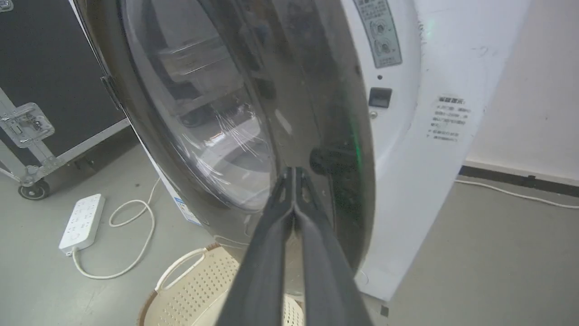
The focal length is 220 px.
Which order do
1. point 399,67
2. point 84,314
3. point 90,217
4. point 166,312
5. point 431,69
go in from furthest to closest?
point 90,217
point 84,314
point 166,312
point 399,67
point 431,69

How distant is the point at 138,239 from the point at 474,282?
963mm

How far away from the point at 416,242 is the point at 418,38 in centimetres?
28.1

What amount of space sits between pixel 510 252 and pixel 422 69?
0.680 metres

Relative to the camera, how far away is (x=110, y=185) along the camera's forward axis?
3.115ft

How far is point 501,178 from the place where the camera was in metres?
0.725

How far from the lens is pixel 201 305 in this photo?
51.4 centimetres

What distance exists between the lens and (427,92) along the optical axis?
209 millimetres

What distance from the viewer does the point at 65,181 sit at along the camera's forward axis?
39.52 inches

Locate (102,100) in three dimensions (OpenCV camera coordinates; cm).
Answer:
(-80.8, -26.4, 94.6)

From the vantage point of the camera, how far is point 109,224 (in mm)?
768

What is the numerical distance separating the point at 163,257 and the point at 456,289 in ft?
2.568

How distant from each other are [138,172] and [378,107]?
1.094m

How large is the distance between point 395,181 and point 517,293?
0.532 meters

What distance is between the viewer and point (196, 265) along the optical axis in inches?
18.81

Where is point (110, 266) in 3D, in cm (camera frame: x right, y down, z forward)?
(-52.4, 31.5, 63.5)

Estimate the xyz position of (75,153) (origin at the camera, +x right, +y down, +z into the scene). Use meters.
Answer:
(-0.872, -0.031, 0.882)

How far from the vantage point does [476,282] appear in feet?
1.690

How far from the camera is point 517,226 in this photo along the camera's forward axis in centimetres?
61.4

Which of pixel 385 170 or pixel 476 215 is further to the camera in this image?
pixel 476 215

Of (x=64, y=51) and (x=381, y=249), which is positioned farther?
(x=64, y=51)

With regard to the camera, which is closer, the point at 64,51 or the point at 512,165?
the point at 512,165

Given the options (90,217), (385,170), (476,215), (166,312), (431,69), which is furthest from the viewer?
(90,217)
